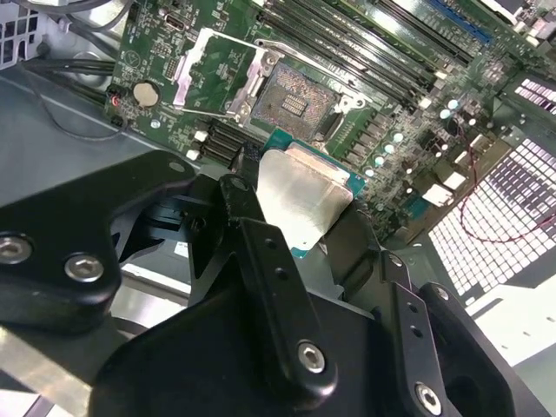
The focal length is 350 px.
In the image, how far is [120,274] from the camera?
64 millimetres

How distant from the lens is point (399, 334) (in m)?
0.080

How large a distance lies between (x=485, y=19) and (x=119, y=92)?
0.859 ft

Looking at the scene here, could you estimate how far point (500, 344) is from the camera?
0.522m

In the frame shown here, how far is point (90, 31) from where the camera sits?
27.4cm

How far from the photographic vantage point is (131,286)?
0.204m

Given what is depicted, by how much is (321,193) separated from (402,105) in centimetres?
18.3

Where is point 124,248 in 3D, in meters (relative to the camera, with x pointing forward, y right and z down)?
(0.094, -0.041, 0.011)

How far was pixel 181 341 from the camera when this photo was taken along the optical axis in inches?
2.41

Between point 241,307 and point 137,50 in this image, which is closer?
point 241,307

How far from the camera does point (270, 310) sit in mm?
67

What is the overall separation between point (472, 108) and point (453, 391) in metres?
0.263

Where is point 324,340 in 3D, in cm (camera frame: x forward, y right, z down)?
(6.6, 0.9, 2.6)

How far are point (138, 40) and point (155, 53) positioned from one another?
0.015 meters

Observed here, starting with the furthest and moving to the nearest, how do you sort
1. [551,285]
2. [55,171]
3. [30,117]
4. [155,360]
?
1. [30,117]
2. [55,171]
3. [551,285]
4. [155,360]

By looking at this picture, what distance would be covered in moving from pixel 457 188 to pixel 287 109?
0.163 metres

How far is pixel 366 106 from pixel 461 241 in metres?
0.136

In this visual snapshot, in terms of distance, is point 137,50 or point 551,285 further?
point 137,50

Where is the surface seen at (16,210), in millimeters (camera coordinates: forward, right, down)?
(63, -48, 1)

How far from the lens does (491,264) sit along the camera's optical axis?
24.6cm

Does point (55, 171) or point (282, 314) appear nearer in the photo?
point (282, 314)

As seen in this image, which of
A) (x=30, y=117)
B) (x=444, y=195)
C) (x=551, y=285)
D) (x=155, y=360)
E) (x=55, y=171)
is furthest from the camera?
(x=444, y=195)

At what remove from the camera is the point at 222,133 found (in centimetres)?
30.4
